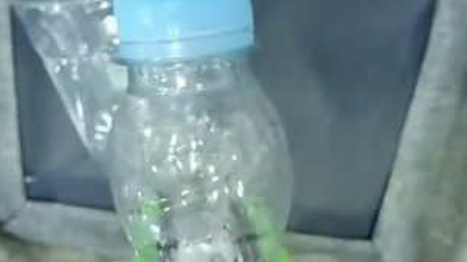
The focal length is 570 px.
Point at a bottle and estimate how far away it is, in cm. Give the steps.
Position in the image: (199, 165)
Endpoints: (115, 196), (288, 161)
Apparent span = √((288 - 115)² + (196 - 161)²) = 177 px
Real span ≈ 3.6 cm
Distance = focal length × real span / apparent span = 570 × 3.6 / 177 = 11.6 cm
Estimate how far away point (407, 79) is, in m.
0.27
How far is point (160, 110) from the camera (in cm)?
11.0
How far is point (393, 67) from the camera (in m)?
0.27
